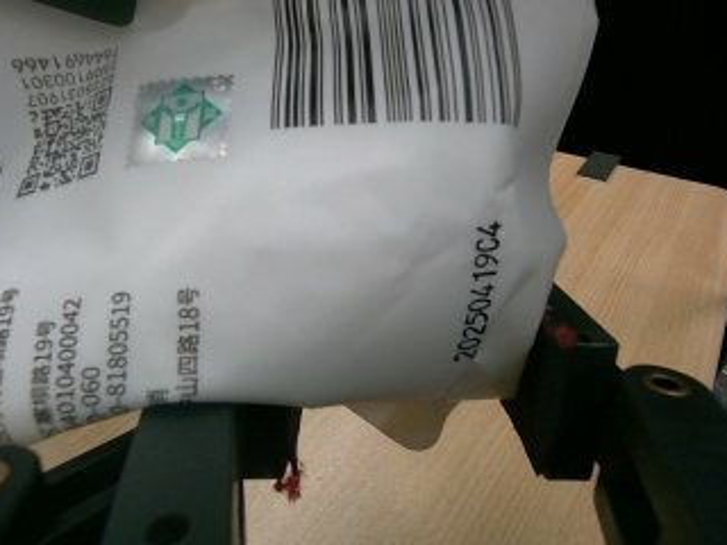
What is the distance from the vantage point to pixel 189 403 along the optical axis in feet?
0.20

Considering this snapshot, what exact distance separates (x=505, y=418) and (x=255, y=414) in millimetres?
150

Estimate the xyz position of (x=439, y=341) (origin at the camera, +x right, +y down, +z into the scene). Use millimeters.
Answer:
(9, 8, 60)

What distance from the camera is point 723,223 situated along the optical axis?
0.30 metres

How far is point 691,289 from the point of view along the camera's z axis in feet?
0.84

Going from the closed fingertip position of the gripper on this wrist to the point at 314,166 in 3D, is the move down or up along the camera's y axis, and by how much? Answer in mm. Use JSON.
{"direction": "up", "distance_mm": 19}

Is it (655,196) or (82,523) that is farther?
(655,196)

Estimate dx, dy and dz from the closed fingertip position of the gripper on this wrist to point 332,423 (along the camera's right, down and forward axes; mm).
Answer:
(-19, 52, 80)

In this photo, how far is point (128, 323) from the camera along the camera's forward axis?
0.199 feet

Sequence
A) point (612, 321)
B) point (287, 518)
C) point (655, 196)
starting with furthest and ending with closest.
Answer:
1. point (655, 196)
2. point (612, 321)
3. point (287, 518)

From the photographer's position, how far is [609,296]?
25.3 cm

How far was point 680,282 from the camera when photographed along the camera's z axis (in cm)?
26.1

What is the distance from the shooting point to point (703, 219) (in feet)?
1.01

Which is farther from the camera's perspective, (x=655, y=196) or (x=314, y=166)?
(x=655, y=196)

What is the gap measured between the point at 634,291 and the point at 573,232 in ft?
0.19

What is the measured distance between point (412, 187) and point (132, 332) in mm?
39

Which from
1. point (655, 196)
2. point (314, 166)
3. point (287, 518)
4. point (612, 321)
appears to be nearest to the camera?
point (314, 166)

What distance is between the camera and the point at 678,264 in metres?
0.27

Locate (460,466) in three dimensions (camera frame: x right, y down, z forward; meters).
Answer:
(0.035, 0.070, 0.179)

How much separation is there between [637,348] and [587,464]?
0.17 m

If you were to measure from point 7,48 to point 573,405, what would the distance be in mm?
99

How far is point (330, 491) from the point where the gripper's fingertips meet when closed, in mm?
92

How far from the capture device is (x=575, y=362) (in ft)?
0.23

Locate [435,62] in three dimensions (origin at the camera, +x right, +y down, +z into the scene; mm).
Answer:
(8, -24, 57)

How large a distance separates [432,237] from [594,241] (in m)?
0.27

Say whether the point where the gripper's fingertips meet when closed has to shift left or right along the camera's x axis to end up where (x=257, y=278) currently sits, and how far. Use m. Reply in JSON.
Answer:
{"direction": "left", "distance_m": 0.019}

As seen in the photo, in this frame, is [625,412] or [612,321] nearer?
[625,412]
